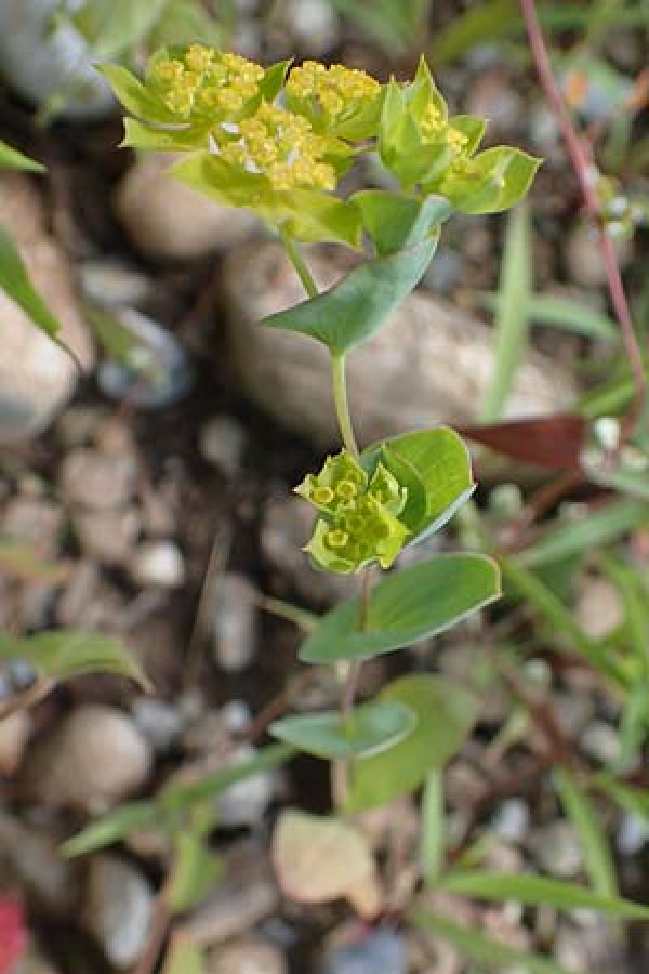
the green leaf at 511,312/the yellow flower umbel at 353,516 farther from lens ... The green leaf
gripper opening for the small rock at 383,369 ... 4 centimetres
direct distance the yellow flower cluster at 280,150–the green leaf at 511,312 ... 19 centimetres
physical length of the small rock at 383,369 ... 7 centimetres
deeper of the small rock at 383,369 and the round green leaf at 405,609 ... The small rock
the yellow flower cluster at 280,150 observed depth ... 26 centimetres
